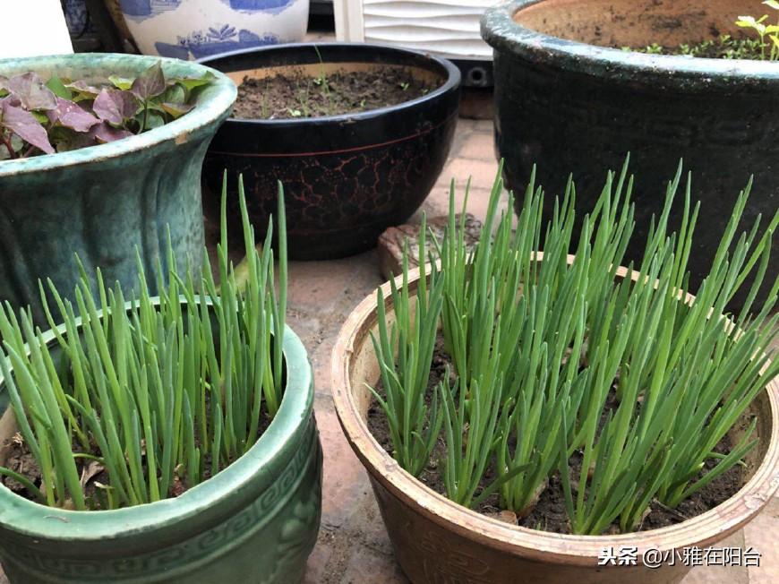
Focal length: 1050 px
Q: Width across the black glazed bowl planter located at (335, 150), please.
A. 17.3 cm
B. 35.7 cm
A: B
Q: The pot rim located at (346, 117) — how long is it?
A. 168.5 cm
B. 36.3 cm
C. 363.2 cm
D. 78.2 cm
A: B
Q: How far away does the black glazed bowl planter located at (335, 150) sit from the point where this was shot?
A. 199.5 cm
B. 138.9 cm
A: B
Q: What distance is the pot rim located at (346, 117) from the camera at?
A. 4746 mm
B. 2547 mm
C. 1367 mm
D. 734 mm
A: C
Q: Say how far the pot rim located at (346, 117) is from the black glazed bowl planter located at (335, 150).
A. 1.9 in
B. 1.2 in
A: A
